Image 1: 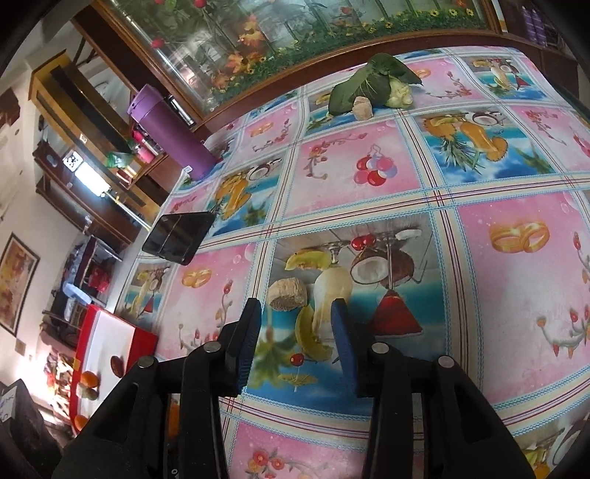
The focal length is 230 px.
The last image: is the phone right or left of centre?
left
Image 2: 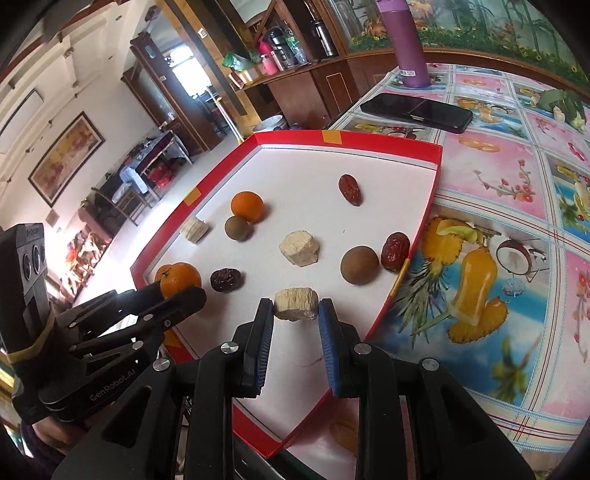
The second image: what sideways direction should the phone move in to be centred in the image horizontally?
left
